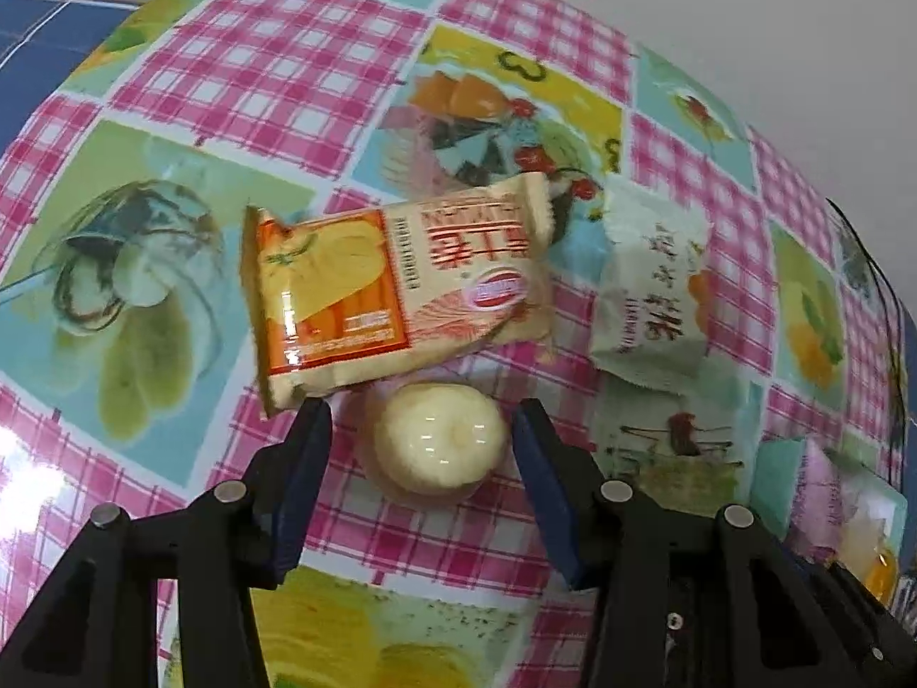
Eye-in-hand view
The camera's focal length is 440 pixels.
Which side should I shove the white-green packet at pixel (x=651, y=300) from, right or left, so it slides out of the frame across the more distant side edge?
Right.
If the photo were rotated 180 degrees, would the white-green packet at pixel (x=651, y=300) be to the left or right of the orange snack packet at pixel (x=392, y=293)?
Left.
